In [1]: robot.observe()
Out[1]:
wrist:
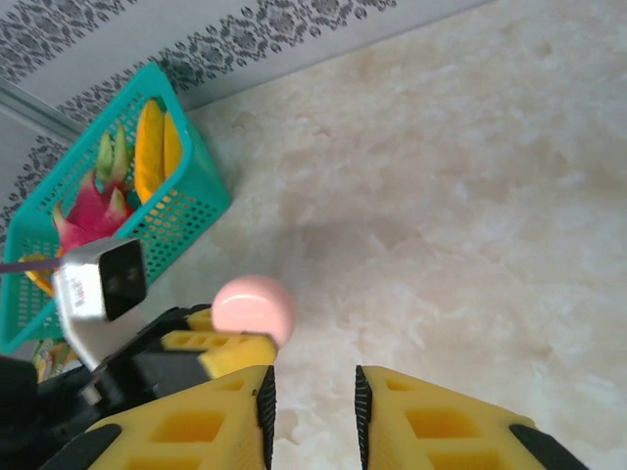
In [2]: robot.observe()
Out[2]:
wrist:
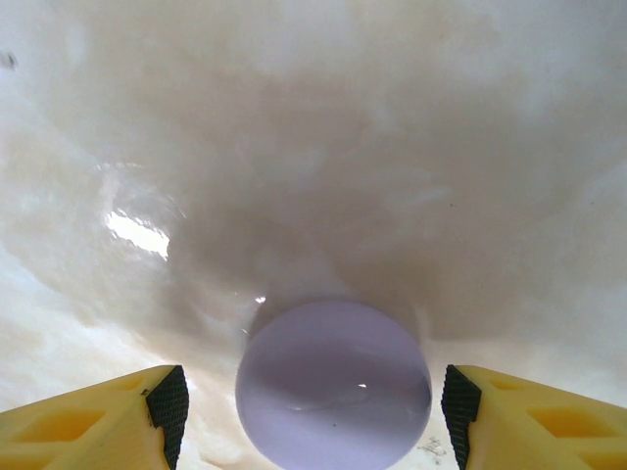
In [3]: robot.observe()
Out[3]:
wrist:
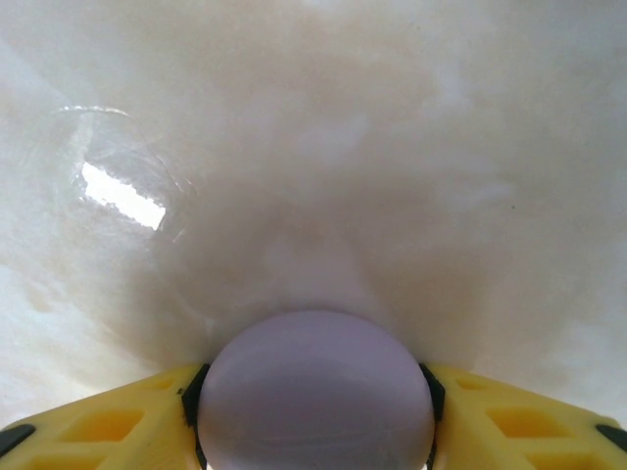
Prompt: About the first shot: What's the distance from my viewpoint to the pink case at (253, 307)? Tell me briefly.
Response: 0.211 m.

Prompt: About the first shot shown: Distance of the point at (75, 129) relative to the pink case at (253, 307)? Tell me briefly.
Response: The distance is about 0.713 m.

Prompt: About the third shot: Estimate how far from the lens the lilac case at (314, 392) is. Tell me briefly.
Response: Close to 0.071 m.

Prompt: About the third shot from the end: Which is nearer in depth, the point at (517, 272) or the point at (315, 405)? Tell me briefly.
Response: The nearer one is the point at (517, 272).

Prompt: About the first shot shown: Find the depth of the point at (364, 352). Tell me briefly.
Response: About 0.323 m.

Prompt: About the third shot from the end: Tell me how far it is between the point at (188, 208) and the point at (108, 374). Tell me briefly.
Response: I get 0.260 m.

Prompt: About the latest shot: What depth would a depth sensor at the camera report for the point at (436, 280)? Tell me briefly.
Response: Looks like 0.082 m.

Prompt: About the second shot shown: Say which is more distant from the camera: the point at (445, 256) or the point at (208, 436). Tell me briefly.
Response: The farther one is the point at (208, 436).

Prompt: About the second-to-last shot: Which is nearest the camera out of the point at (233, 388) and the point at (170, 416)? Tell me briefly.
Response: It looks like the point at (170, 416) is nearer.

